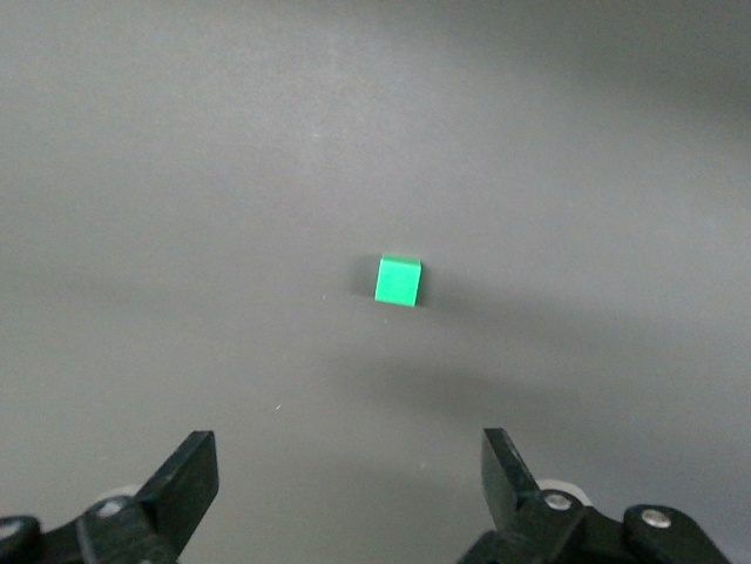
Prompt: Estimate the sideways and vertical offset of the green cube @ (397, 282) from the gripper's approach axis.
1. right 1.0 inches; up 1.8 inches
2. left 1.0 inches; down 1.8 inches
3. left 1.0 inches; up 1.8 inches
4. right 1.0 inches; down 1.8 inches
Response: 1

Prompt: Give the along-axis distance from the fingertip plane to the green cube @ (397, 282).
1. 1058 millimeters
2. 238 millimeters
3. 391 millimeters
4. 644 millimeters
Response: 2

